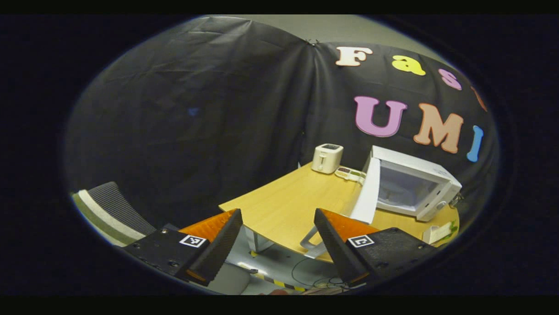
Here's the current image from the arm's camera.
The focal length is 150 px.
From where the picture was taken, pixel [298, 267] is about 553 millimetres away.
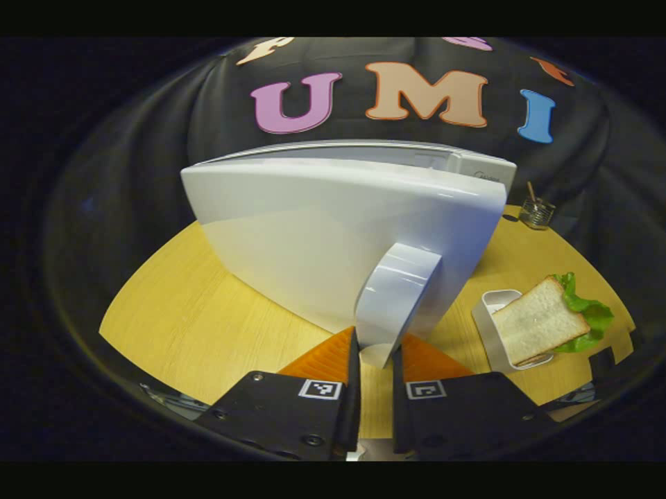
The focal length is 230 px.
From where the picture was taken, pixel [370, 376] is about 205 millimetres away.
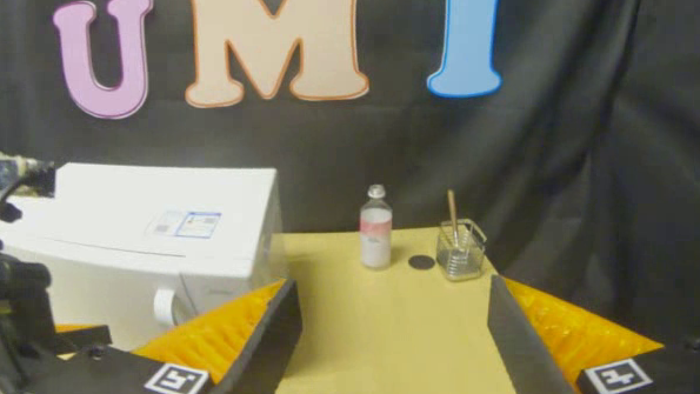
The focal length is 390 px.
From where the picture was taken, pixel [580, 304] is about 902 millimetres away.
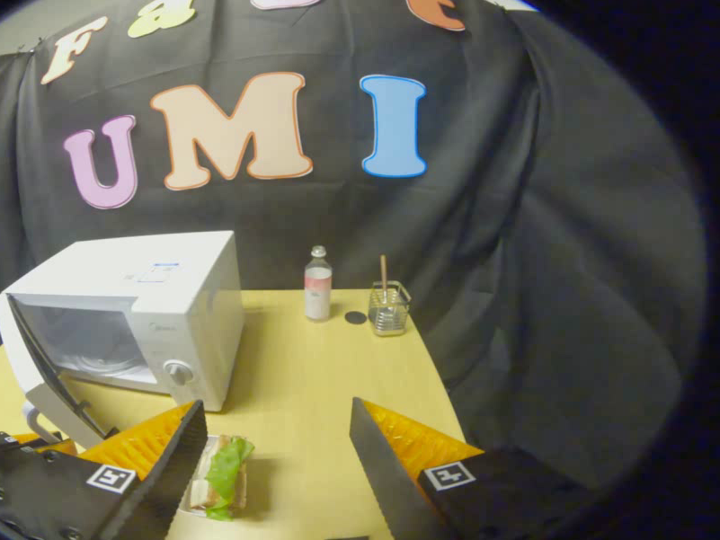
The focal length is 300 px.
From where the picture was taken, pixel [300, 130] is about 559 millimetres away.
